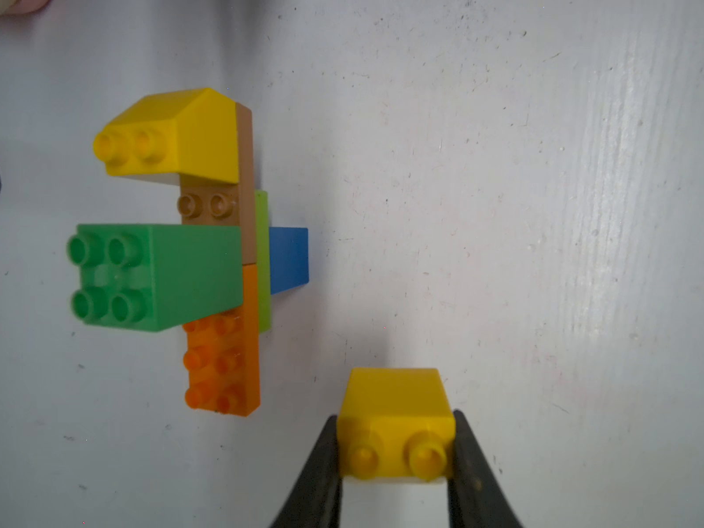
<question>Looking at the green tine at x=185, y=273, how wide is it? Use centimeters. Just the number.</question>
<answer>3</answer>
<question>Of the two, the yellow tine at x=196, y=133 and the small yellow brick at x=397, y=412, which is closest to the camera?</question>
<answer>small yellow brick</answer>
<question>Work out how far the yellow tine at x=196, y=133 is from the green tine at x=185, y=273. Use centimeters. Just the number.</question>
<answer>5</answer>
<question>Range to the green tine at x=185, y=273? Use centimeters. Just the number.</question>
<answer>10</answer>
